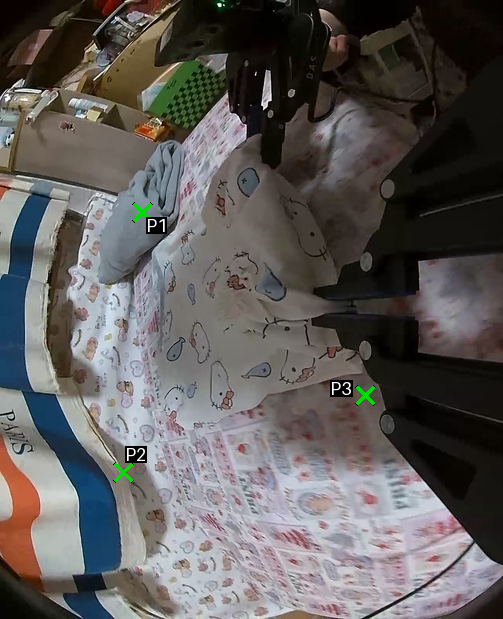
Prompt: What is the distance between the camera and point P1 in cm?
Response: 33.6 cm

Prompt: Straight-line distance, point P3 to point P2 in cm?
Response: 40.6 cm

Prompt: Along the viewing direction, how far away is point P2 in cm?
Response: 29.2 cm

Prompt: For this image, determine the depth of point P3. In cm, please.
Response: 14.6 cm

